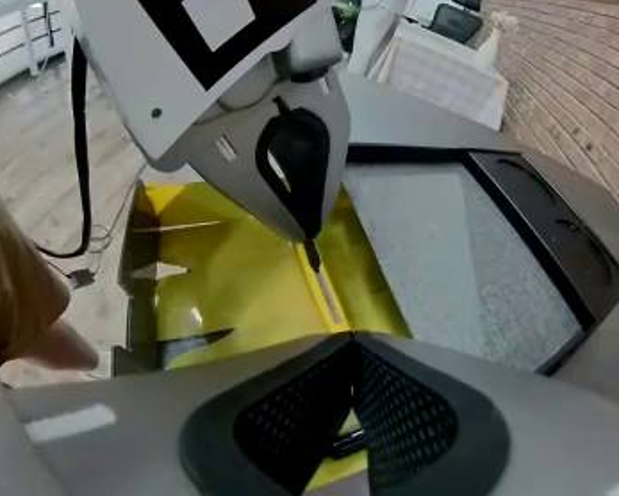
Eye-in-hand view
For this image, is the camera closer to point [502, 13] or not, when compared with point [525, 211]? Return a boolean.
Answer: false
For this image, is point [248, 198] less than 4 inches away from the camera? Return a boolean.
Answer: false
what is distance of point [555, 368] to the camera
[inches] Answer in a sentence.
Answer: The range from the camera to point [555, 368] is 5 inches.
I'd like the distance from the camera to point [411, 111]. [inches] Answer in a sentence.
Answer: The z-distance from the camera to point [411, 111] is 17 inches.
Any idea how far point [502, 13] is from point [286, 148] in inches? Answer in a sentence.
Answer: The distance from point [502, 13] to point [286, 148] is 55 inches.
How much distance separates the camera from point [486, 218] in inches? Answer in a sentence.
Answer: Point [486, 218] sits 8 inches from the camera.
